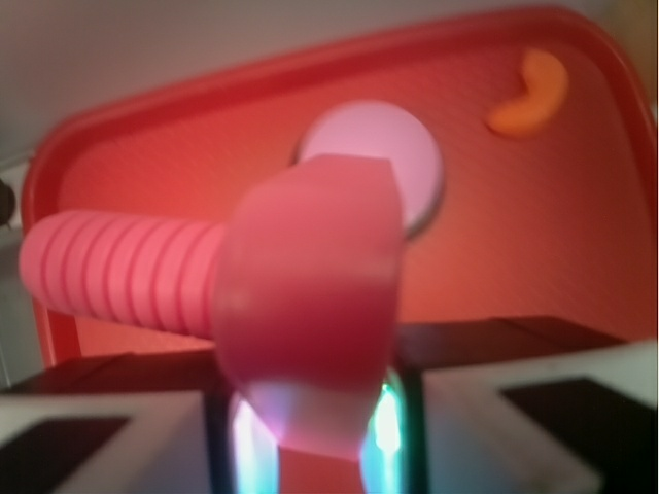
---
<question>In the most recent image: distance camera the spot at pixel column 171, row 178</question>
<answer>Approximately 22.7 cm.</answer>
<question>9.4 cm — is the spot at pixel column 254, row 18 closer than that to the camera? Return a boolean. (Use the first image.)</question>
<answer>False</answer>
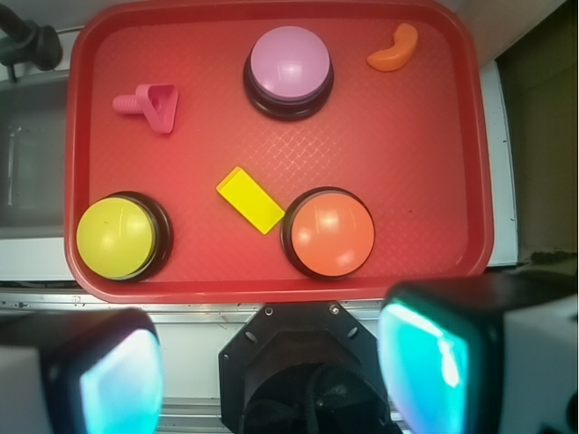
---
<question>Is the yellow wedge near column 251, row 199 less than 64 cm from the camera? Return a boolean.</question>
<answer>True</answer>
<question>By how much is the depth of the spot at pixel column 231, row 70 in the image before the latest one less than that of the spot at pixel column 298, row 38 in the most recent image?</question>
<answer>4.7 cm.</answer>
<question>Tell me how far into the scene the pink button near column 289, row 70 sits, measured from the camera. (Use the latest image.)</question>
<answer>Approximately 26.6 cm.</answer>
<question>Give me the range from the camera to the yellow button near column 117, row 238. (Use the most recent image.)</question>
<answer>Approximately 25.2 cm.</answer>
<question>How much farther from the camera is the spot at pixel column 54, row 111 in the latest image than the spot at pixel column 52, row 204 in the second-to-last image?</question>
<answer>9.2 cm.</answer>
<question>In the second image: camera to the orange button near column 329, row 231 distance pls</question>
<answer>Approximately 25.2 cm.</answer>
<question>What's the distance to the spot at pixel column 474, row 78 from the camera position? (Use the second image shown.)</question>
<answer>Approximately 28.8 cm.</answer>
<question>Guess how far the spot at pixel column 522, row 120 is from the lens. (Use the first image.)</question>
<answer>Approximately 20.2 cm.</answer>
